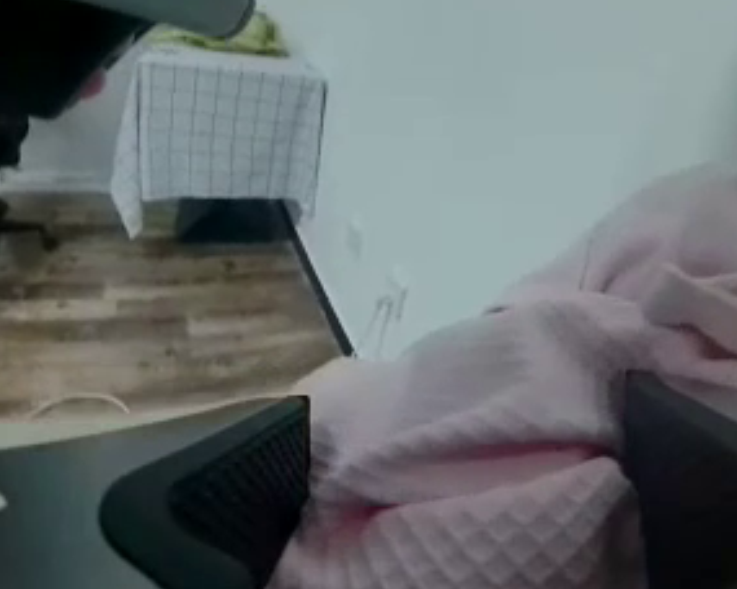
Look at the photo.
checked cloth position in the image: (221, 138)
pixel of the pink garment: (681, 308)
